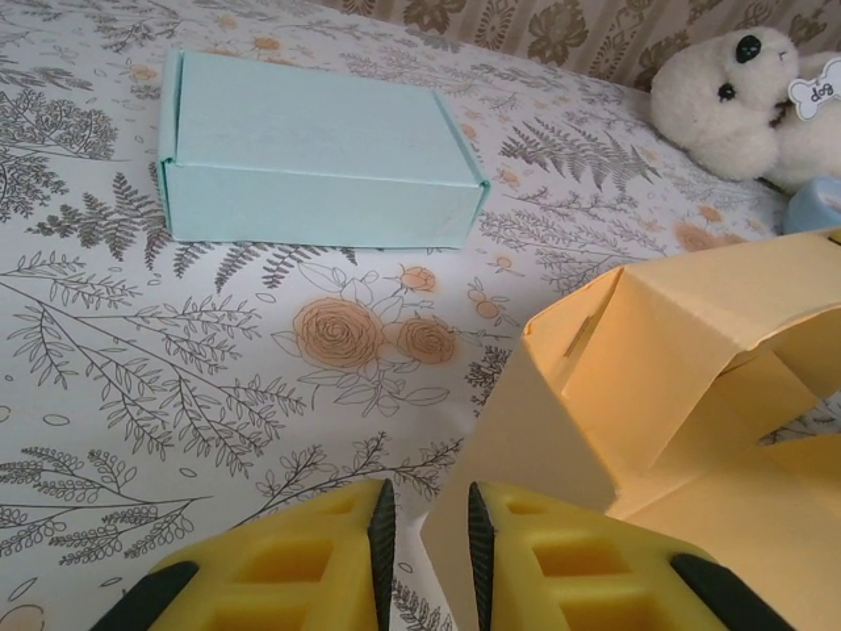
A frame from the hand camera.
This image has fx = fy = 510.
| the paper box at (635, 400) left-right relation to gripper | right |
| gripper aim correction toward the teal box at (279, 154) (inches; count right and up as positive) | (-2.7, 1.5) |
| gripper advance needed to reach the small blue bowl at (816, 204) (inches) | 12.9 |
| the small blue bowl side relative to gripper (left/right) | right |
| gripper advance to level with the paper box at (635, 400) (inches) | 1.8 |
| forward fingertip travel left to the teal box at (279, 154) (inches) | 6.7 |
